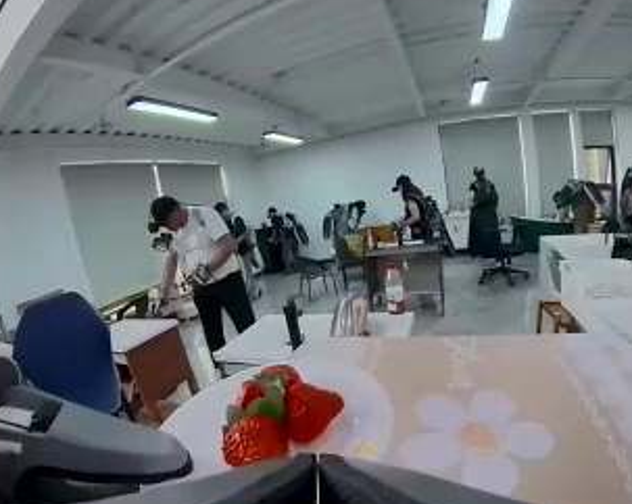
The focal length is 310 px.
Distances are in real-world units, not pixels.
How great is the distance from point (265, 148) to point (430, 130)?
8.919 ft

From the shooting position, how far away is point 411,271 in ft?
10.697

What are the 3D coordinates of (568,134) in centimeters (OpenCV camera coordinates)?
(427.0, -216.4, 451.4)

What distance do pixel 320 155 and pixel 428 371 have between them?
5.031 meters

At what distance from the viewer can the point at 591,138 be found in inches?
171.17

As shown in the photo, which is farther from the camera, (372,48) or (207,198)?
(207,198)

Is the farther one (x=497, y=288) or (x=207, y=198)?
(x=207, y=198)

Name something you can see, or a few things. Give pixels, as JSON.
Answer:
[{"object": "plate", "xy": [353, 425]}]

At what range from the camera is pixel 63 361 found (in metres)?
1.055

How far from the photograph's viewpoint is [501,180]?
4.820 meters

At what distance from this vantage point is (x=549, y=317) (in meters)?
1.188

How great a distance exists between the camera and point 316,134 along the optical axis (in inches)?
199.14

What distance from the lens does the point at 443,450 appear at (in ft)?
0.972

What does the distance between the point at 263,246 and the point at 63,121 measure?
3.203 m

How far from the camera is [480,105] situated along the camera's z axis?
4.815 metres

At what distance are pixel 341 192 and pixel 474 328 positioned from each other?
3185 millimetres

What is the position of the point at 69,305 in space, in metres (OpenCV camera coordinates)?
(-1.062, 0.196, 1.145)

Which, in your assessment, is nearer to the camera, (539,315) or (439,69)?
(539,315)
